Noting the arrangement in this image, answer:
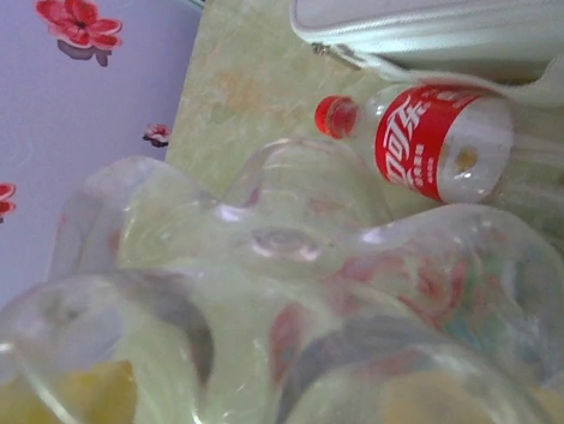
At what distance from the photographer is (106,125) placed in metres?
0.655

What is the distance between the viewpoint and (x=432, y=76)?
0.264 meters

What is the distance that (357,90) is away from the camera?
382 millimetres

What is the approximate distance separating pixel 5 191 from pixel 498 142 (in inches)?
22.92

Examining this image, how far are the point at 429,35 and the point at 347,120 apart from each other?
0.101 meters

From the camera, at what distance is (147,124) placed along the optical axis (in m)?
0.693

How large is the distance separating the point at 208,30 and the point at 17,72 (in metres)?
0.257

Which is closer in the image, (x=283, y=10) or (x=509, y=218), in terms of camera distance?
(x=509, y=218)

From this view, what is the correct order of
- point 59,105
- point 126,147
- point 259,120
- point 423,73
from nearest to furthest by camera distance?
point 423,73
point 259,120
point 59,105
point 126,147

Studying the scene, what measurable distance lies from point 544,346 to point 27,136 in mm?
611

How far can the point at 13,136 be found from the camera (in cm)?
58.3

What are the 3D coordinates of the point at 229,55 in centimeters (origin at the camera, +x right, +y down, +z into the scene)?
(-6.4, -19.0, 55.9)

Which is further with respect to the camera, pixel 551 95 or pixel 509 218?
pixel 509 218

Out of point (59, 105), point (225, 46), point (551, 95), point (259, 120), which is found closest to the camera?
point (551, 95)

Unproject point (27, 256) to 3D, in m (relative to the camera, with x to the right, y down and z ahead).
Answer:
(-0.343, 0.060, 0.607)

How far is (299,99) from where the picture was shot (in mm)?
437

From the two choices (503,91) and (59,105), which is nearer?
(503,91)

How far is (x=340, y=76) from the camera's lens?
1.315 feet

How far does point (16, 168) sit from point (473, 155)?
567 millimetres

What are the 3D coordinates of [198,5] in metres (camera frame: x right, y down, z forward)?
(-0.131, -0.324, 0.712)

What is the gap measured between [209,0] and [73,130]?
0.865ft

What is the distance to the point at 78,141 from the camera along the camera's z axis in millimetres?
633

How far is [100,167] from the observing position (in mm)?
660
